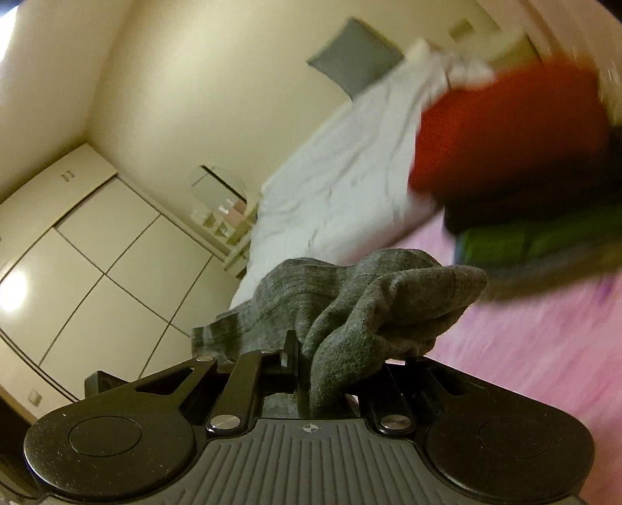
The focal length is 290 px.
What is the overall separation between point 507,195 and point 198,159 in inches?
80.36

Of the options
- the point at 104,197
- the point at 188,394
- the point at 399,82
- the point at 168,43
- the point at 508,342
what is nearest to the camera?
the point at 188,394

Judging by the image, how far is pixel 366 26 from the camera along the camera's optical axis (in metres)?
1.095

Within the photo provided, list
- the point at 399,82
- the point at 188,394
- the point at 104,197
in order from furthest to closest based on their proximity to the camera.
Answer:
the point at 104,197 > the point at 399,82 > the point at 188,394

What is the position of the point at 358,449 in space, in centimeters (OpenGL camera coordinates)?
(1.0, -3.6, -4.9)

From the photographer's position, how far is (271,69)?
1382 mm

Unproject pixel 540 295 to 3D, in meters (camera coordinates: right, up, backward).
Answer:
(0.329, -0.036, -0.319)

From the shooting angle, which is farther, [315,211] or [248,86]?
[248,86]

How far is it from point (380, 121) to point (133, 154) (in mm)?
1963

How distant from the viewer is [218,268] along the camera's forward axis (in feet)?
8.028

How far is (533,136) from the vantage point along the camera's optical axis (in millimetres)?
202

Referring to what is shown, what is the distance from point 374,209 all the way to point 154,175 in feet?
6.660

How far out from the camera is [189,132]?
1747 millimetres

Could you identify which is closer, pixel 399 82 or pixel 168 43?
pixel 399 82

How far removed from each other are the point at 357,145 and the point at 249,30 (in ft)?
3.285

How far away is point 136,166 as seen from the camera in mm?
2018

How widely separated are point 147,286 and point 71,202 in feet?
3.147

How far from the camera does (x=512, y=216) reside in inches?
11.21

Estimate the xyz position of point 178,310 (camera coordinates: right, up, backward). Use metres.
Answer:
(-0.979, -0.303, -2.004)

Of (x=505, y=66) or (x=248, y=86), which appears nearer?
(x=505, y=66)

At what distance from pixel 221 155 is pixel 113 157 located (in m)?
1.148

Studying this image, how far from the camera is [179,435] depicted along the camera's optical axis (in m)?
0.049

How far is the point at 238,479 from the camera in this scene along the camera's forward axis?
0.041m
